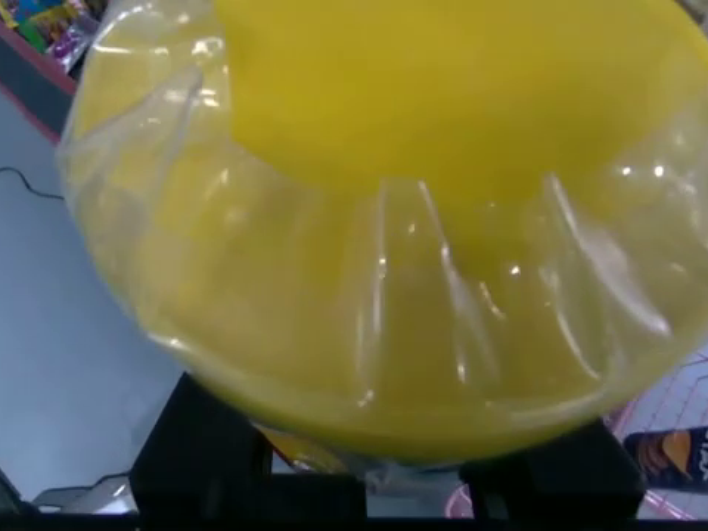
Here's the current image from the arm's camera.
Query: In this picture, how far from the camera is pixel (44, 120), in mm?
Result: The estimated depth of pixel (44, 120) from the camera is 1467 mm.
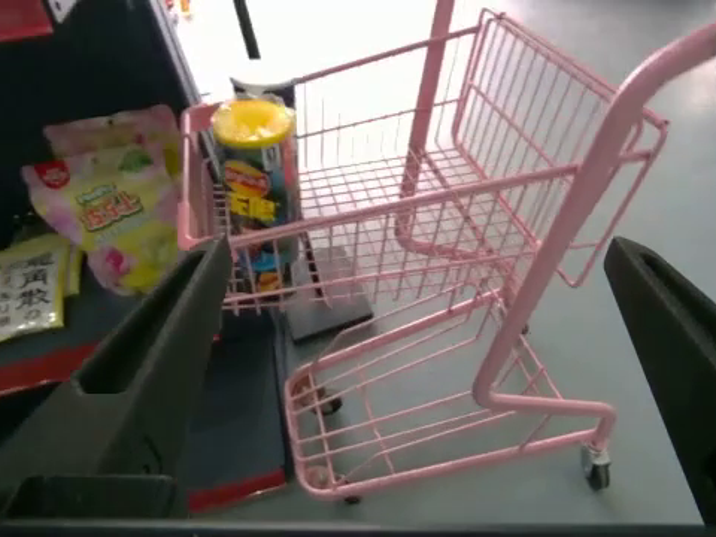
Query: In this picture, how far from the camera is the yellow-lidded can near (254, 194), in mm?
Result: The estimated depth of the yellow-lidded can near (254, 194) from the camera is 454 mm.
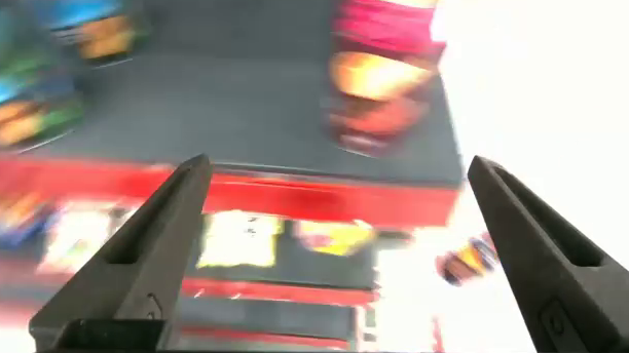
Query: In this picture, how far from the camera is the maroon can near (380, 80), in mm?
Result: The estimated depth of the maroon can near (380, 80) from the camera is 208 mm.
